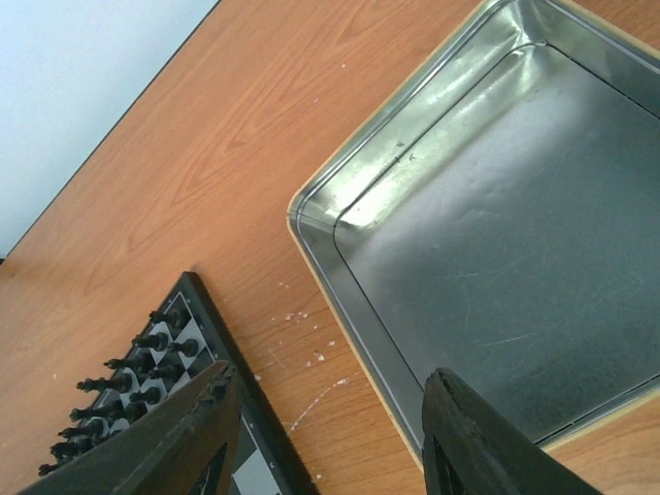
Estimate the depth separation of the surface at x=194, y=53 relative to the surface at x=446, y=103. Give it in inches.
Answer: 8.8 inches.
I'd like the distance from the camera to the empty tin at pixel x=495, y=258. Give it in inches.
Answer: 9.0 inches.
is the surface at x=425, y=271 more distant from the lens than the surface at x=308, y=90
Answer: No.
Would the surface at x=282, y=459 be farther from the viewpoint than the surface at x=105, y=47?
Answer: No.
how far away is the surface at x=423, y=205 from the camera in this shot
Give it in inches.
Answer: 10.3 inches.
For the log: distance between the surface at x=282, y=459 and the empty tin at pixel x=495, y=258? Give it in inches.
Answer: 7.5 inches.
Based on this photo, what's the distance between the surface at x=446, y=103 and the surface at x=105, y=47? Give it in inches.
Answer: 18.4 inches.
